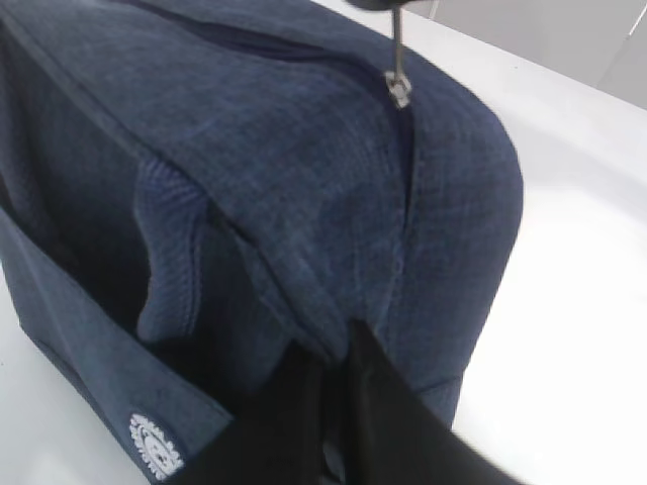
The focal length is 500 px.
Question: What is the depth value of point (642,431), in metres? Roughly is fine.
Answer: In camera coordinates, point (642,431) has a depth of 0.31 m.

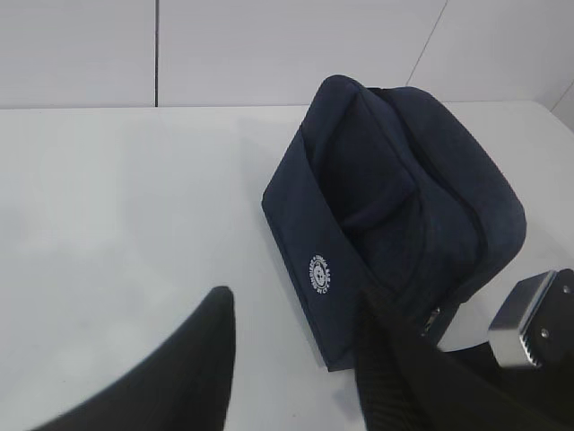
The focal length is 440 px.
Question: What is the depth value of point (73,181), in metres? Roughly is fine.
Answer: In camera coordinates, point (73,181) has a depth of 0.48 m.

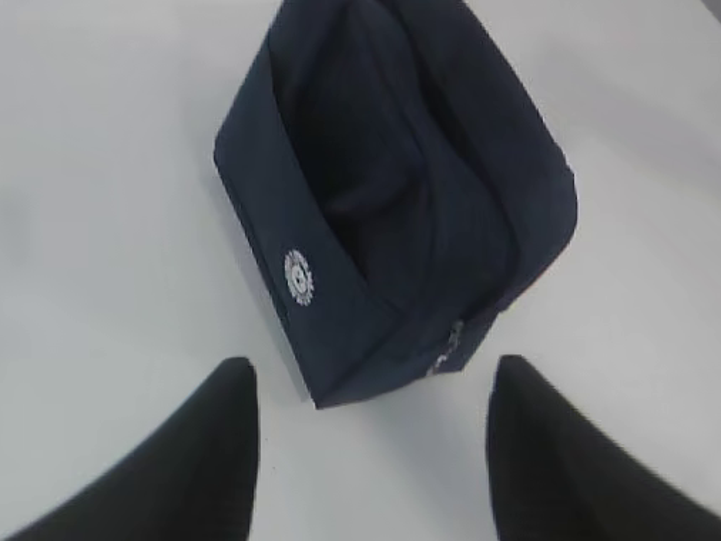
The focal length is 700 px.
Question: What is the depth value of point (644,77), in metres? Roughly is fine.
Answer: In camera coordinates, point (644,77) has a depth of 0.78 m.

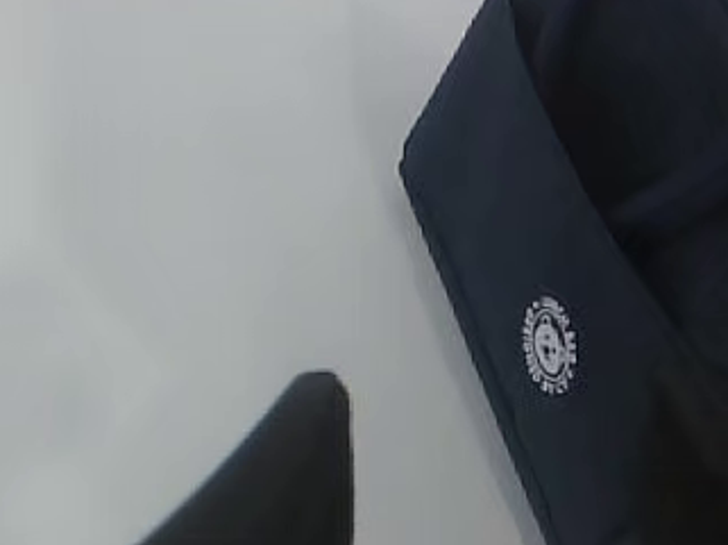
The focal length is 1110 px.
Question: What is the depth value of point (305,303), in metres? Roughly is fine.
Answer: In camera coordinates, point (305,303) has a depth of 0.46 m.

